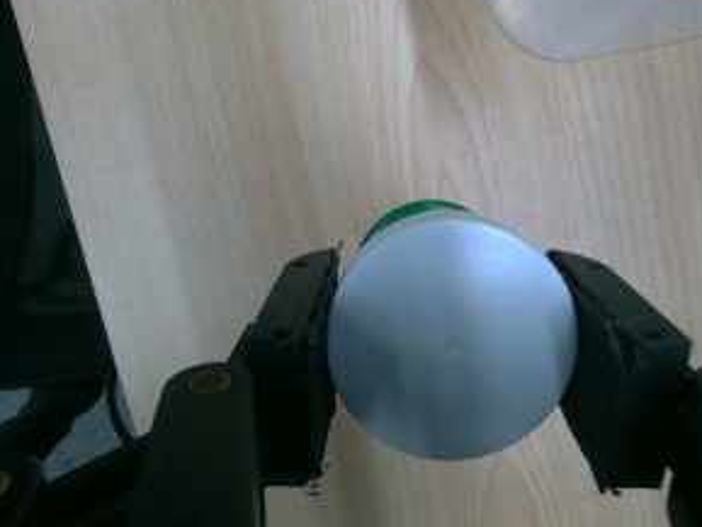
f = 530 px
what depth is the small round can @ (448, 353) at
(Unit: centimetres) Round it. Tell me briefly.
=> Maybe 8 cm.
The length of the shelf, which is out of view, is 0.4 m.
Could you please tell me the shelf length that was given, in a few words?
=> 0.4 m
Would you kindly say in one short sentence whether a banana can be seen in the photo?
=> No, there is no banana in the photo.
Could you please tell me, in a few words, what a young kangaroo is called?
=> A joey
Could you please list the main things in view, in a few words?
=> Gripper jaws, round-topped container, wooden surface, part of a translucent item
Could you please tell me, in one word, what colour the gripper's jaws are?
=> Black
